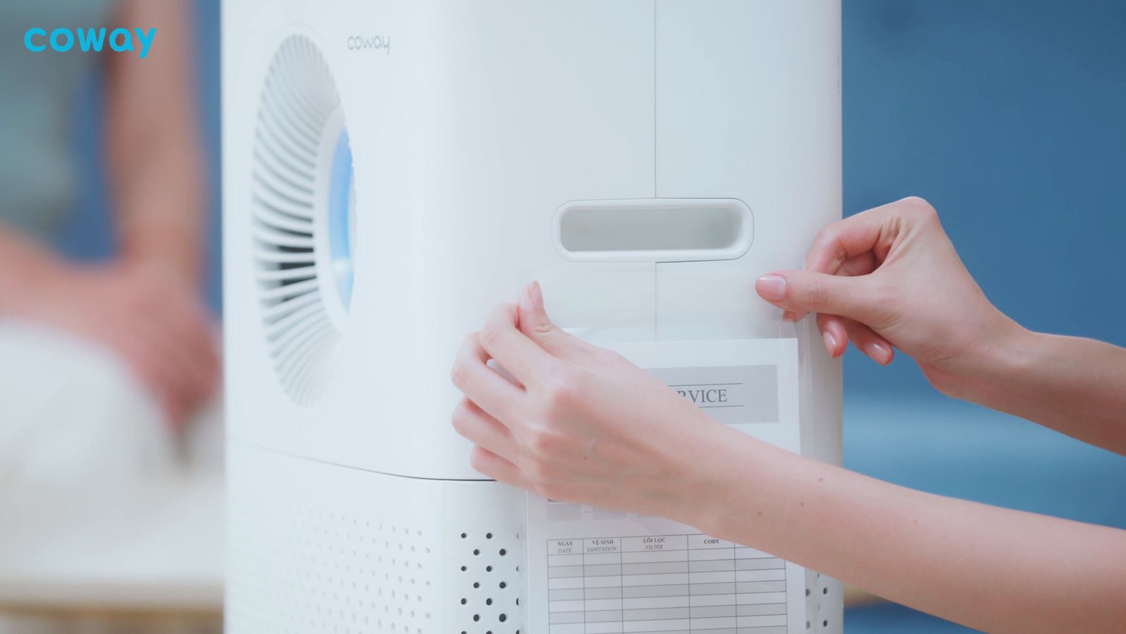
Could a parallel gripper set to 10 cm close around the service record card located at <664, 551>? no
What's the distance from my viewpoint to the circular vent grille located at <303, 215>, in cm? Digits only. 68.1
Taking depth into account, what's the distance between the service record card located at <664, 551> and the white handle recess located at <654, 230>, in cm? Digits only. 15.2
